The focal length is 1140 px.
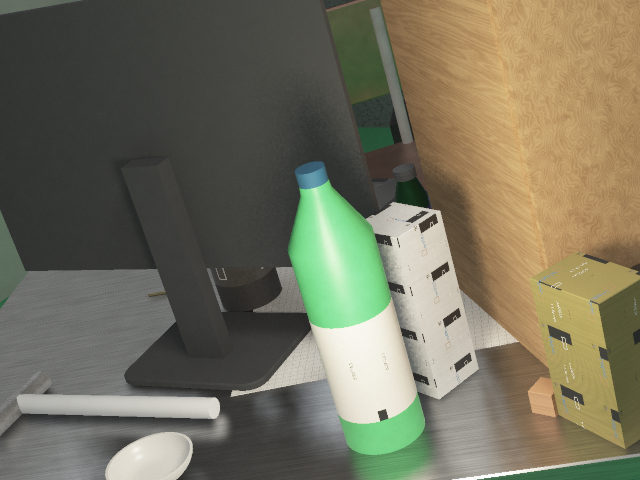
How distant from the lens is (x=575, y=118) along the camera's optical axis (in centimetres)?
110.3

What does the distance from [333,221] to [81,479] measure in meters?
0.45

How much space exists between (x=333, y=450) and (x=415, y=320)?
6.47 inches

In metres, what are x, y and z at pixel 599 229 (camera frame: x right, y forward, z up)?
(0.283, 1.152, 0.011)

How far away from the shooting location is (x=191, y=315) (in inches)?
56.49

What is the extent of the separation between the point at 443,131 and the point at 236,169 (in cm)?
24.3

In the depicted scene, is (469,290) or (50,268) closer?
(469,290)

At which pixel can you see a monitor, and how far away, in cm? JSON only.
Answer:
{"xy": [175, 158], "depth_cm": 135.7}

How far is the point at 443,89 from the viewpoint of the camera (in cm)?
124.9

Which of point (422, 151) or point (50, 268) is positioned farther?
point (50, 268)

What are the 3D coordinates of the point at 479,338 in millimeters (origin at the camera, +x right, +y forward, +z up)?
(188, 1345, -116)

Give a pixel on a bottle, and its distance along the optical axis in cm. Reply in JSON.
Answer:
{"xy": [353, 318], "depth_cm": 112.3}

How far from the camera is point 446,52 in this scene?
3.927ft

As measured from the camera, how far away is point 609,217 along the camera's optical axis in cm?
115.1

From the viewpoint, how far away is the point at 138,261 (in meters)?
1.47

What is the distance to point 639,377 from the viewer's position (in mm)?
1077

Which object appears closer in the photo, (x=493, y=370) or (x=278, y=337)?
(x=493, y=370)

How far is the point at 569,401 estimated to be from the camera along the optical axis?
1138 mm

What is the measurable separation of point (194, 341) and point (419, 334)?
0.36m
